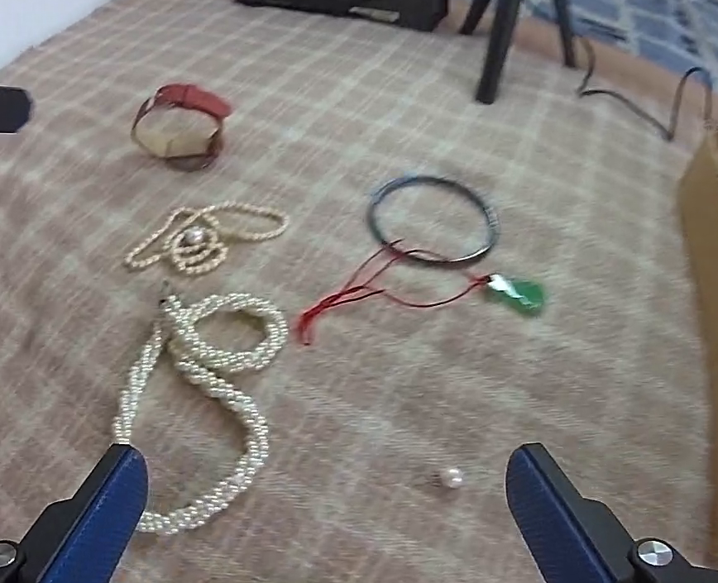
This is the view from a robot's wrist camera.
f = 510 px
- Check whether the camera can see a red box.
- No
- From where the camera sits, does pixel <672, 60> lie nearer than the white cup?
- No white cup in view
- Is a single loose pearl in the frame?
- Yes
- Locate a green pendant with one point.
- <519, 295>
